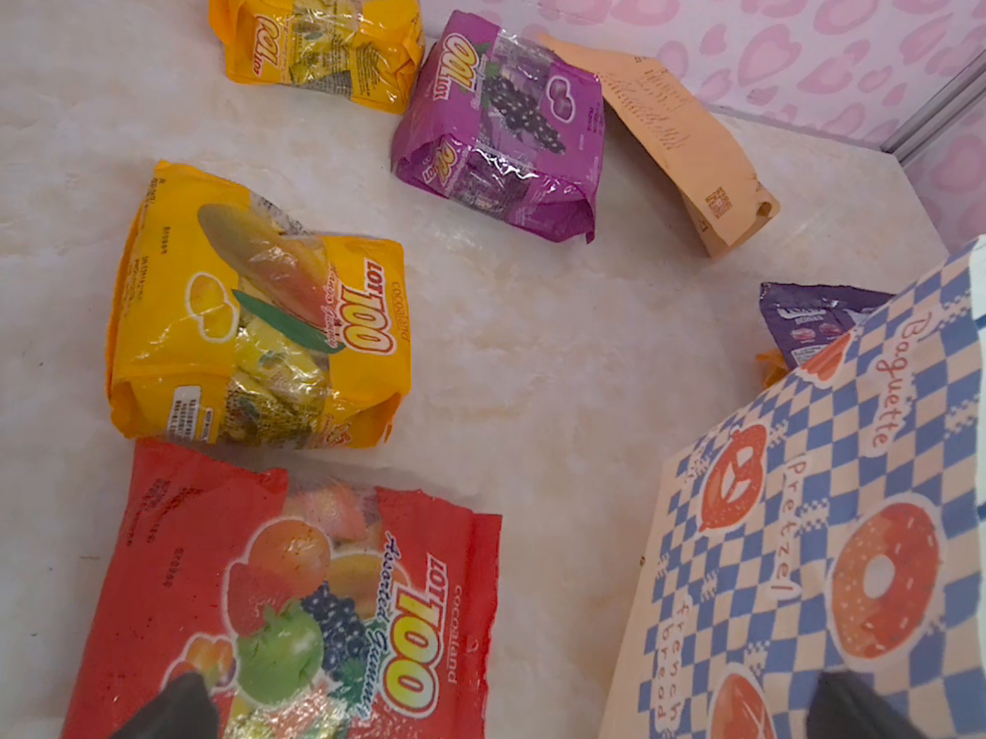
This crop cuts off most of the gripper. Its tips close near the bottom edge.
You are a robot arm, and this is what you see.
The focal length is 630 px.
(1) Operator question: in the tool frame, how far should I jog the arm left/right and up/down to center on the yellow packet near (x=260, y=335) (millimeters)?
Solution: Left: 122 millimeters, then down: 50 millimeters.
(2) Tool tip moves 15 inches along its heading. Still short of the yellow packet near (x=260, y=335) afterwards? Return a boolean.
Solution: False
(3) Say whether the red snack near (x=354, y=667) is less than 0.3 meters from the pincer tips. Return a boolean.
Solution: True
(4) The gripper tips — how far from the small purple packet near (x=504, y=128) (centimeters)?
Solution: ~43.6 centimeters.
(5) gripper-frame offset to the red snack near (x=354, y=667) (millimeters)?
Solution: Left: 66 millimeters, then down: 156 millimeters, then forward: 130 millimeters.
